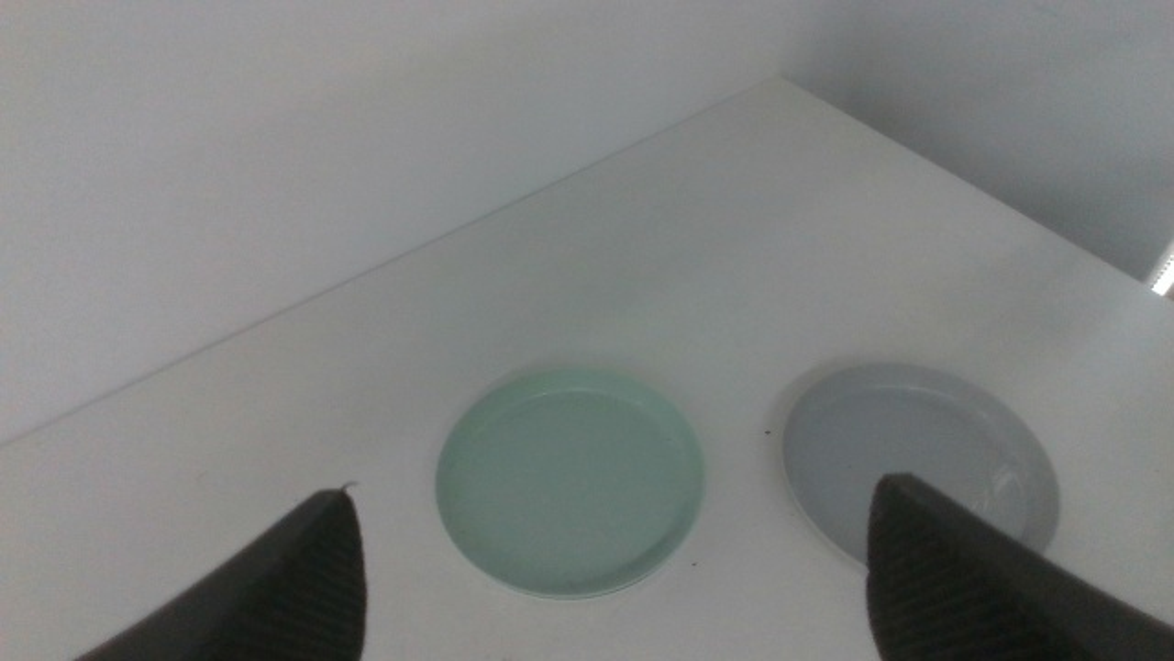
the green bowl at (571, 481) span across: 188mm.
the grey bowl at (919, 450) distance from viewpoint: 602mm.
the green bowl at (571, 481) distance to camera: 589mm.
